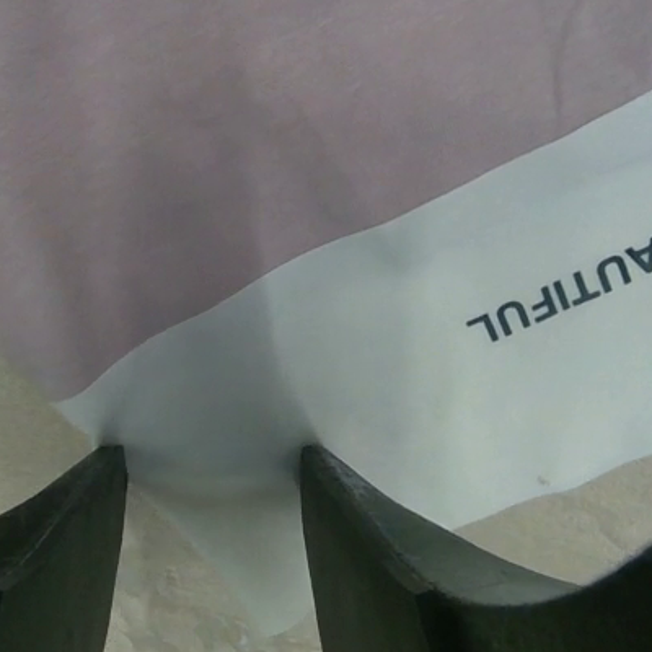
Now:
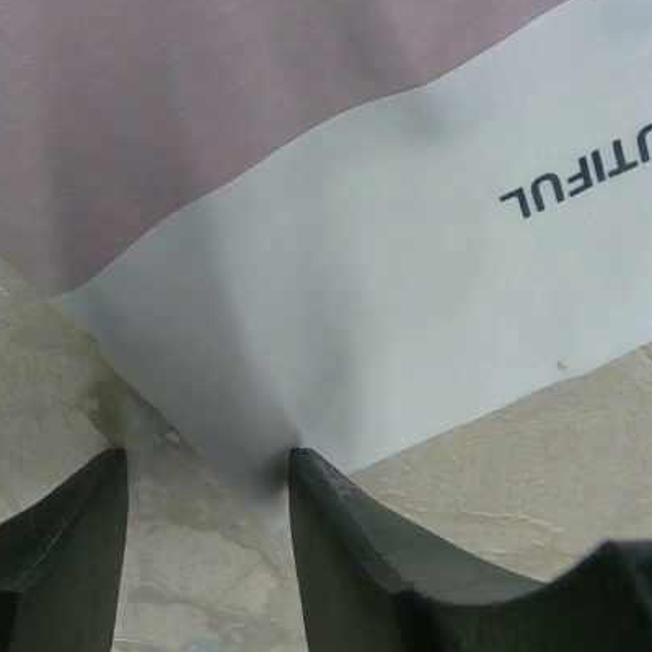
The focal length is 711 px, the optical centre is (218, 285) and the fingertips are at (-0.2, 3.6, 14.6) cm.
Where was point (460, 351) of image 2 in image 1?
[440, 467]
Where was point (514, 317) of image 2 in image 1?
[491, 432]
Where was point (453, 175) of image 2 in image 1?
[420, 302]
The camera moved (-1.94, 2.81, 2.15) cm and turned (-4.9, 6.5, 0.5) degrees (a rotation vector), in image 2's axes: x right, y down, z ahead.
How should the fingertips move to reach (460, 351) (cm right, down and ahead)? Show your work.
In image 1: (440, 467)
Lens distortion: small
Corrected for the turn = (440, 467) rotated by (4.9, -6.5, -0.5) degrees = (352, 398)
Parallax in x = 352 − 460 = -108 px
Pixels from centre = 352 − 218 = 134 px
Depth = (focal length × move right − pixels from centre × move ahead) ÷ parallax = (711 × (-1.94) − 134 × 2.15) ÷ (-108) = (-1379.34 − 288.1) ÷ (-108) = -1667.44 ÷ (-108) = 15.4 cm
Right of the camera = (x − centre x) × depth ÷ focal length = (460 − 218) × 15.4 ÷ 711 = 5.2 cm
Down from the camera = (y − centre y) × depth ÷ focal length = (351 − 285) × 15.4 ÷ 711 = 1.4 cm
From the fingertips = (right, down, depth) − fingertips = (5.2, 1.4, 15.4) − (-0.2, 3.6, 14.6) = (5.4, -2.2, 0.8) cm
Between the fingers? no
